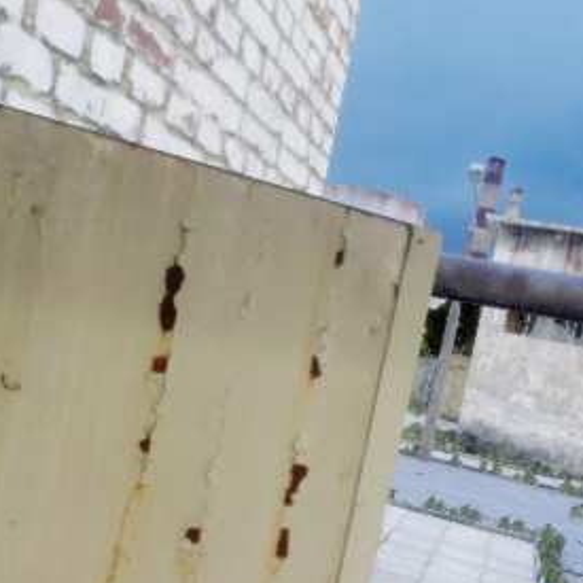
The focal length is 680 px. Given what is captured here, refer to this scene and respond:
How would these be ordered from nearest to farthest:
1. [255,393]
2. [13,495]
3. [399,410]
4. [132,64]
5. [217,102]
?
1. [13,495]
2. [255,393]
3. [399,410]
4. [132,64]
5. [217,102]

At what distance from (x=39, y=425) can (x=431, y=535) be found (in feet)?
45.2

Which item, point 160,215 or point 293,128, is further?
point 293,128

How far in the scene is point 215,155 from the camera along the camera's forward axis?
5245 mm

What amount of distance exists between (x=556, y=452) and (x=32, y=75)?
27337 millimetres

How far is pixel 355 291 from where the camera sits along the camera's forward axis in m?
2.25

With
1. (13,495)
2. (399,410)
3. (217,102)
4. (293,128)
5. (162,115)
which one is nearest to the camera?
(13,495)

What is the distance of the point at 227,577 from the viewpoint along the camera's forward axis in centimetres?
212

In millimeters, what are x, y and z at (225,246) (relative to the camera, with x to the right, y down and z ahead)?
(-194, -123, 2102)

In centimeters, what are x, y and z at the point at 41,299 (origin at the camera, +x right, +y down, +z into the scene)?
(-69, 4, 193)

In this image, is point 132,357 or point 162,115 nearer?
point 132,357

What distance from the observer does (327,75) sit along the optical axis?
717 cm

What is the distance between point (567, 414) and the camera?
87.9 feet

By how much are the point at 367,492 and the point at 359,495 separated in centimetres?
3

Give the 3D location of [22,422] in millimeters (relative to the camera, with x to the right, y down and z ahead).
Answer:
(-750, 378, 1912)

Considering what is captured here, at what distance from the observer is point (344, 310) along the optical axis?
7.35 feet

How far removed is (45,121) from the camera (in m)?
1.93

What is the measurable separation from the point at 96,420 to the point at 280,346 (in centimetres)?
60

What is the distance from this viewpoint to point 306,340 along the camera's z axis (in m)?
2.20

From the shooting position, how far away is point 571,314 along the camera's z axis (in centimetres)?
948

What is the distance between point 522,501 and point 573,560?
589 cm

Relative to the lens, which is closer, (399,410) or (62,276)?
(62,276)

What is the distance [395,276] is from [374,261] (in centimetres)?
9
